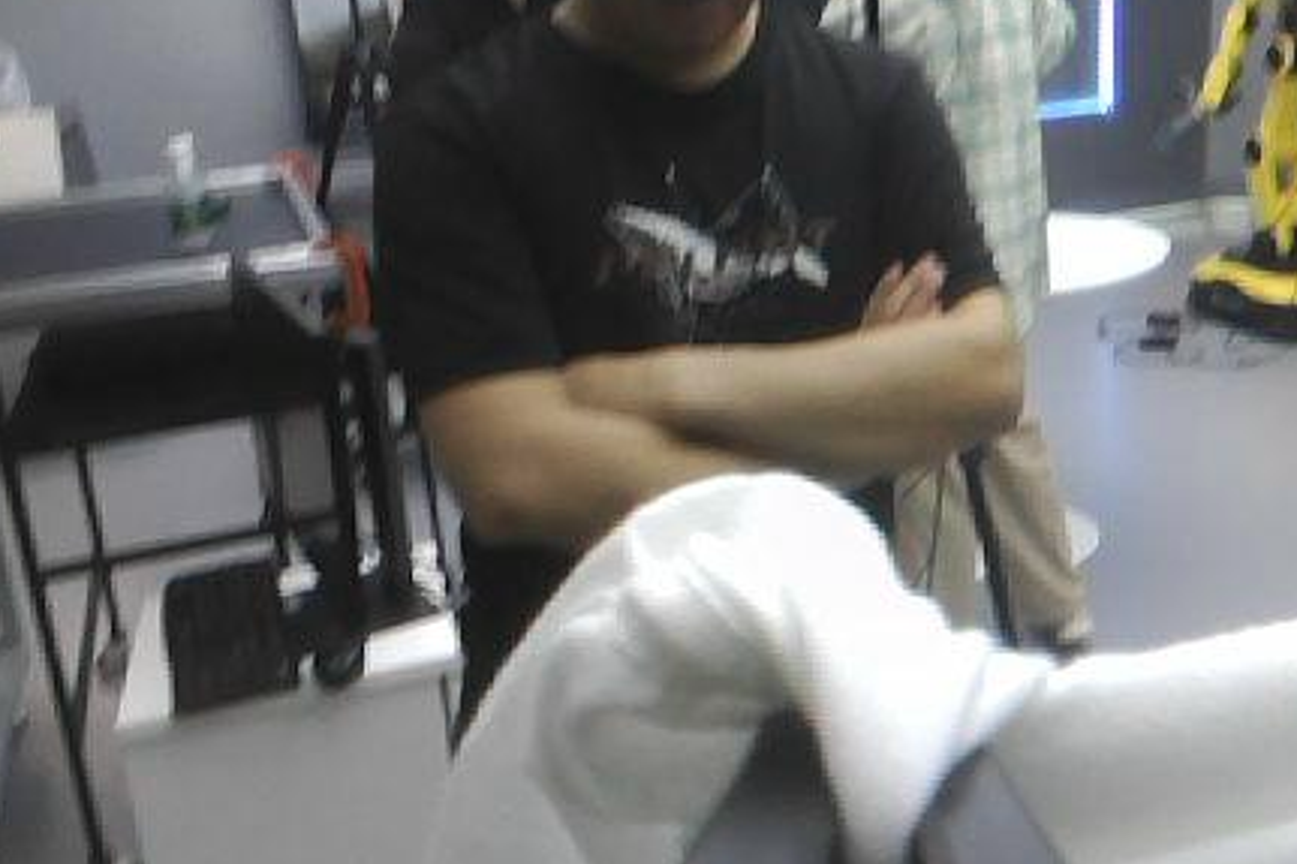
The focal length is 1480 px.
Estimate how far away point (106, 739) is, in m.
2.763
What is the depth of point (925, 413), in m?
1.058
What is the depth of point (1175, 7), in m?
5.985
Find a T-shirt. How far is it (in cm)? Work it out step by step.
Pixel: (573, 209)
Edge pixels: (377, 226), (948, 138)
Apparent size = sqrt((948 - 377)^2 + (226 - 138)^2) = 578 px
True size ≈ 43.3 cm
Depth = focal length * true size / apparent size = 1480 * 43.3 / 578 = 110.9 cm
